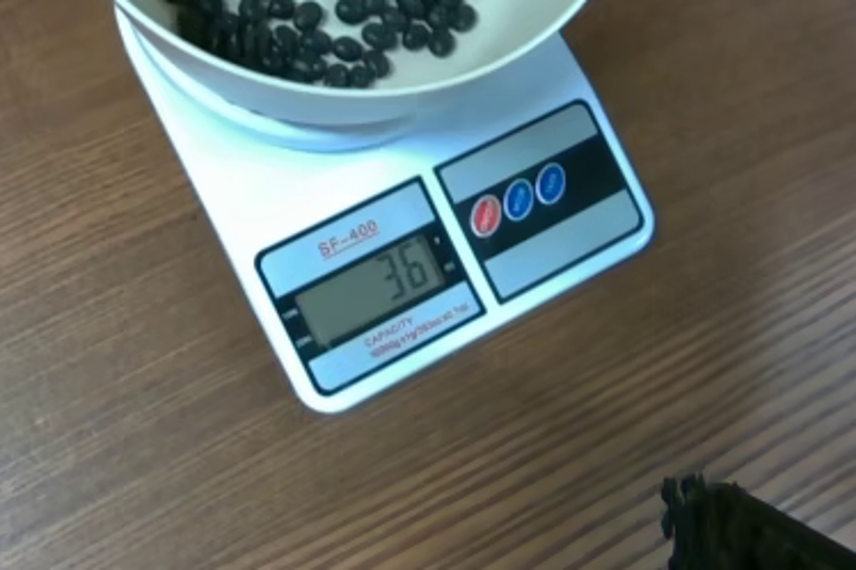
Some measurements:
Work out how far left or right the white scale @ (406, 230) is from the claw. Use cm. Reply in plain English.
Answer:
The TCP must translate sideways to align with the white scale, by 2.2 cm right.
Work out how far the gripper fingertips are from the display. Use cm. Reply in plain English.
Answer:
The display sits 17.1 cm from the gripper's fingertips.
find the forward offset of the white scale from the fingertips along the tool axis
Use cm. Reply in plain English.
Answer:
Measured along the approach axis, the fingertips are short of the white scale by 17.2 cm.
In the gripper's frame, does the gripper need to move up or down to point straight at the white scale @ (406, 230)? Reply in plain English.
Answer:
In the gripper frame, pointing straight at the white scale @ (406, 230) requires the gripper to move down.
